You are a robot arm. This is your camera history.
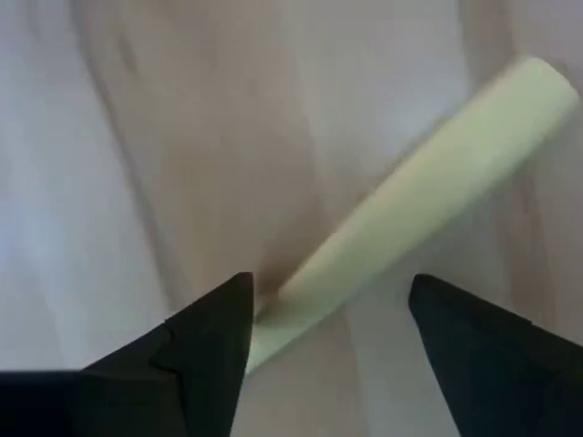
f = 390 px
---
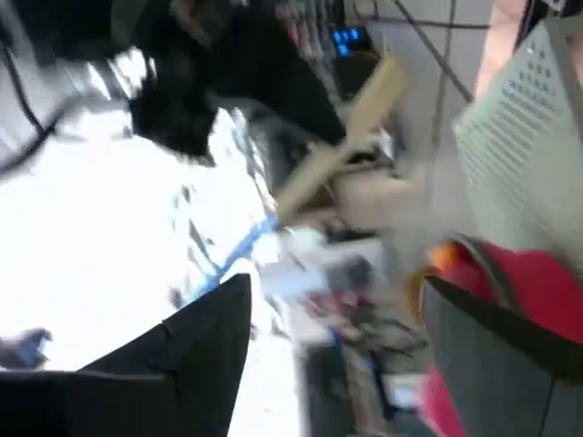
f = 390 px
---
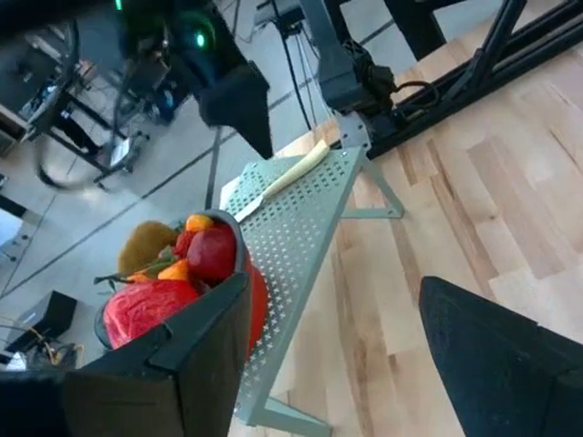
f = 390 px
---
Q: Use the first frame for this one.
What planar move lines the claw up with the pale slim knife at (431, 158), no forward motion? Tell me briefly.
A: The move is 2.1 cm to the right and 3.7 cm up.
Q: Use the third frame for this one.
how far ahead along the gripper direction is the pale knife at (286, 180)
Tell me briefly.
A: 40.5 cm in the pointing direction.
